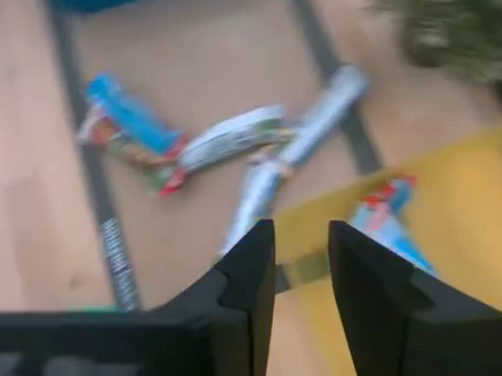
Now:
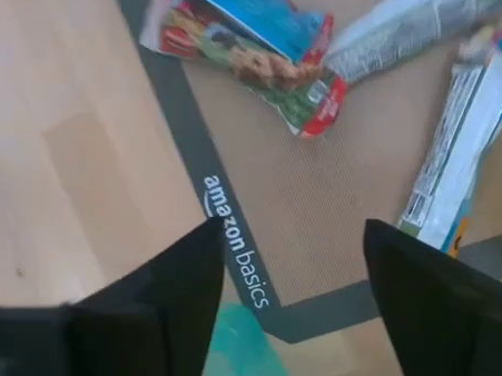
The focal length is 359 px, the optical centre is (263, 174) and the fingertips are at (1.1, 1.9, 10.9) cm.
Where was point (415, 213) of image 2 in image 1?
[222, 245]
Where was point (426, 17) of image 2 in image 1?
[227, 139]
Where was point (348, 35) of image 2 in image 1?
[192, 144]
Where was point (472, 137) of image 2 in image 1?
[250, 203]
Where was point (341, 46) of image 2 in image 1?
[187, 149]
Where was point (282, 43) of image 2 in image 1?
[152, 146]
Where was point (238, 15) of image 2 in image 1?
[131, 129]
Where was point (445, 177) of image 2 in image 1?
[236, 224]
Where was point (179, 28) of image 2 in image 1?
[100, 132]
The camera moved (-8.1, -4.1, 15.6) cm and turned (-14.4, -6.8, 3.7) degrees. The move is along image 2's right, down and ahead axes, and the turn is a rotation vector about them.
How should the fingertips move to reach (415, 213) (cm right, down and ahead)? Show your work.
Same point in image 1: (222, 245)
Lens distortion: small
Corrected for the turn = (222, 245) rotated by (14.4, 6.8, -3.7) degrees = (267, 155)
Parallax in x = 267 − 415 = -148 px
Pixels from centre = 267 − 263 = 4 px
Depth = (focal length × move right − pixels from centre × move ahead) / parallax = (359 × (-8.1) − 4 × 15.6) / (-148) = (-2907.9 − 62.4) / (-148) = -2970.3 / (-148) = 20.1 cm
Right of the camera = (x − centre x) × depth / focal length = (415 − 263) × 20.1 / 359 = 8.5 cm
Down from the camera = (y − centre y) × depth / focal length = (213 − 174) × 20.1 / 359 = 2.2 cm
Offset = (right, down, depth) − fingertips = (8.5, 2.2, 20.1) − (1.1, 1.9, 10.9) = (7.4, 0.3, 9.2) cm
Between the fingers? no
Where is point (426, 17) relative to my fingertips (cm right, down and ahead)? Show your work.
Same point in image 1: (227, 139)
Lens distortion: small
Corrected for the turn = (227, 139) rotated by (14.4, 6.8, -3.7) degrees = (264, 45)
Parallax in x = 264 − 426 = -162 px
Pixels from centre = 264 − 263 = 1 px
Depth = (focal length × move right − pixels from centre × move ahead) / parallax = (359 × (-8.1) − 1 × 15.6) / (-162) = (-2907.9 − 15.6) / (-162) = -2923.5 / (-162) = 18.0 cm
Right of the camera = (x − centre x) × depth / focal length = (426 − 263) × 18.0 / 359 = 8.2 cm
Down from the camera = (y − centre y) × depth / focal length = (17 − 174) × 18.0 / 359 = -7.9 cm
Offset = (right, down, depth) − fingertips = (8.2, -7.9, 18.0) − (1.1, 1.9, 10.9) = (7.1, -9.8, 7.1) cm
Between the fingers? no
